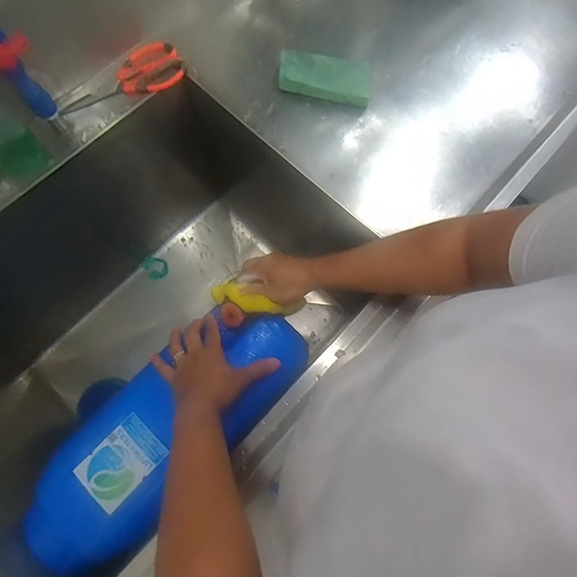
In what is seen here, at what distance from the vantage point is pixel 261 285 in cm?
52.3

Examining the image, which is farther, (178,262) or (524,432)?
(178,262)

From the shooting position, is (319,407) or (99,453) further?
(99,453)

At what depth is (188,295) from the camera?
2.869 ft

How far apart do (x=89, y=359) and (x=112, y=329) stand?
82mm

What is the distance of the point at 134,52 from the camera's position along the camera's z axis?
1.826 feet

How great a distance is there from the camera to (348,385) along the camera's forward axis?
12.91 inches

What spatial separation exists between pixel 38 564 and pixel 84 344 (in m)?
0.465

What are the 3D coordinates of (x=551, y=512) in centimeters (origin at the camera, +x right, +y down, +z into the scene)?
(10.1, 8.6, 13.7)

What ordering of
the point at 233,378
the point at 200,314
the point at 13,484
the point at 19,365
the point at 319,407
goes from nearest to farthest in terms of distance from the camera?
the point at 319,407 < the point at 233,378 < the point at 13,484 < the point at 19,365 < the point at 200,314

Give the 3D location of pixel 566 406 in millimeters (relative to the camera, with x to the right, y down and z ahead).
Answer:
(119, 50, 154)

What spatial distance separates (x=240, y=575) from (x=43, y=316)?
0.702 metres

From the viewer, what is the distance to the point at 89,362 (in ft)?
2.704

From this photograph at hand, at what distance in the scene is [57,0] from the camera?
543mm

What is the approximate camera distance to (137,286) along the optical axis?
0.861 m

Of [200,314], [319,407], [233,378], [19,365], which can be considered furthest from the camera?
[200,314]

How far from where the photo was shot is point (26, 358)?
713 millimetres

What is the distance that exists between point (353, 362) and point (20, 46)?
19.51 inches

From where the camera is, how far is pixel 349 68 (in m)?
0.549

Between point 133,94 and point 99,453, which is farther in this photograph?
point 133,94

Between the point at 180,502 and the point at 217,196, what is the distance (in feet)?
2.484

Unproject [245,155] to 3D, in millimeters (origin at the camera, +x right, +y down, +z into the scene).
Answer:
(-87, -266, 721)

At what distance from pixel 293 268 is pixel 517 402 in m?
0.363
